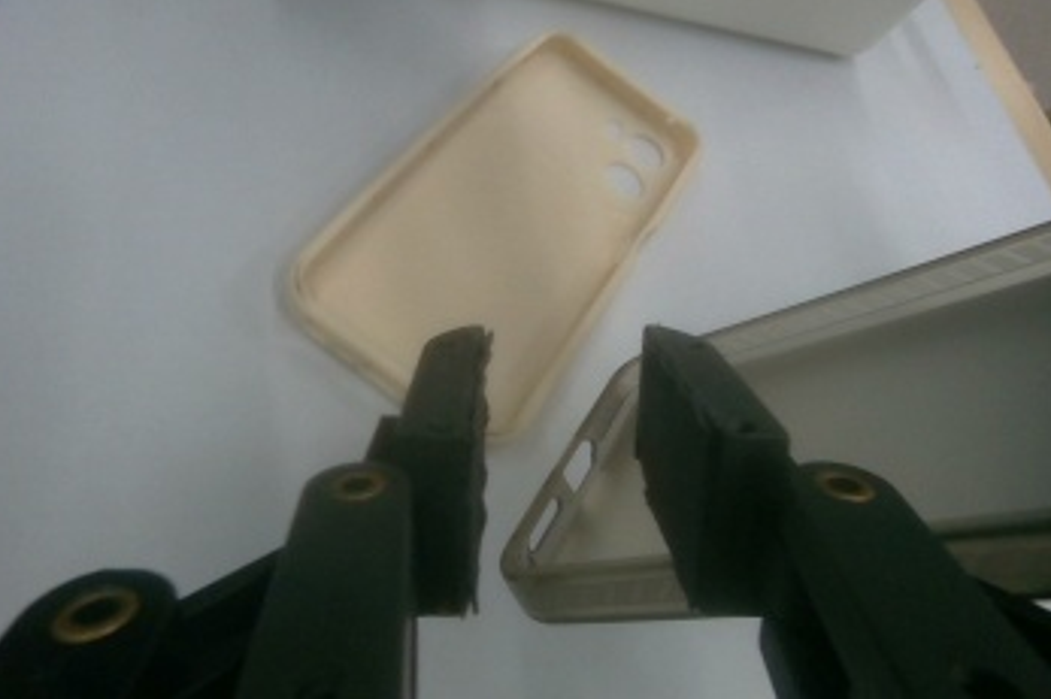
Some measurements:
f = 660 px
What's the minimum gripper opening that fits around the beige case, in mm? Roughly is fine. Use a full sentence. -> Side to side, the width of the beige case is about 81 mm.
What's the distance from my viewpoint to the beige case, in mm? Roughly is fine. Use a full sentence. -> The distance between the lens and the beige case is 217 mm.
